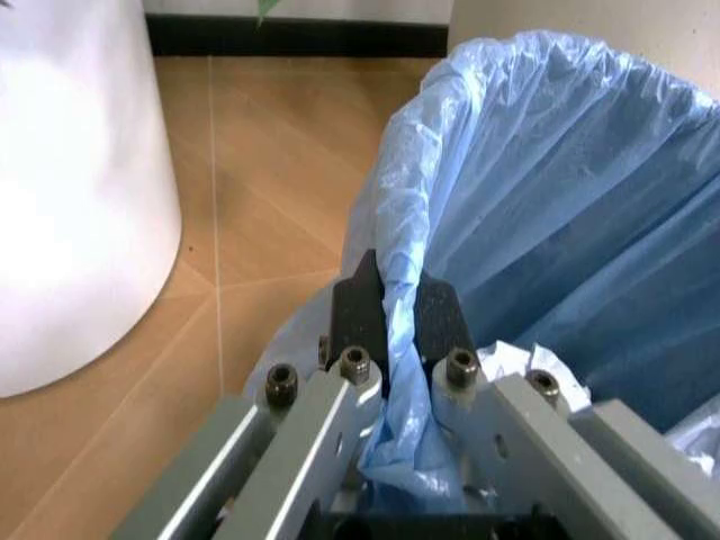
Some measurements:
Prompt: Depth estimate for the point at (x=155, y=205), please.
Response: 42.5 cm, roughly.

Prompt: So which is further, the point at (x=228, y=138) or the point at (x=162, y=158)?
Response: The point at (x=228, y=138), by depth.

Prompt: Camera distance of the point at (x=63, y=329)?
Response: 37.4 cm.

